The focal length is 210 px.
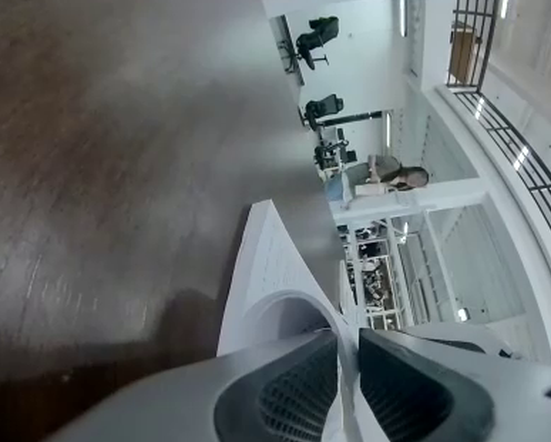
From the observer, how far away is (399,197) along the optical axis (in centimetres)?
206.2

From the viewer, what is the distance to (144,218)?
0.092m

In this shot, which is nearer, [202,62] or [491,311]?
[202,62]

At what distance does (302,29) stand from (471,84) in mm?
3508

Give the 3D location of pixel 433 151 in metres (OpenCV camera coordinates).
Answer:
(3.112, -1.479, 3.453)

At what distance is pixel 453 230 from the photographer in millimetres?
3079

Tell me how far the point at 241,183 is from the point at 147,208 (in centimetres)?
8.5

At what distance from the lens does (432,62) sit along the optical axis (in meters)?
2.549

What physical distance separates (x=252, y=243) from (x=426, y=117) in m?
5.066

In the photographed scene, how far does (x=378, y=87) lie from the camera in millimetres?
4052

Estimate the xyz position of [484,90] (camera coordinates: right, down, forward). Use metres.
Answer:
(3.793, -2.676, 2.466)

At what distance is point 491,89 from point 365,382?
504.6cm

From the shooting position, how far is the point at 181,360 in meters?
0.087

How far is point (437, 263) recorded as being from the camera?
1784 mm

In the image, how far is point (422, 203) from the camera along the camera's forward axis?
192.3 centimetres

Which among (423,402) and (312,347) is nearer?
(423,402)

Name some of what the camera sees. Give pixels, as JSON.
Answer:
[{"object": "book", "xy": [256, 281]}]

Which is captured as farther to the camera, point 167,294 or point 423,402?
point 167,294
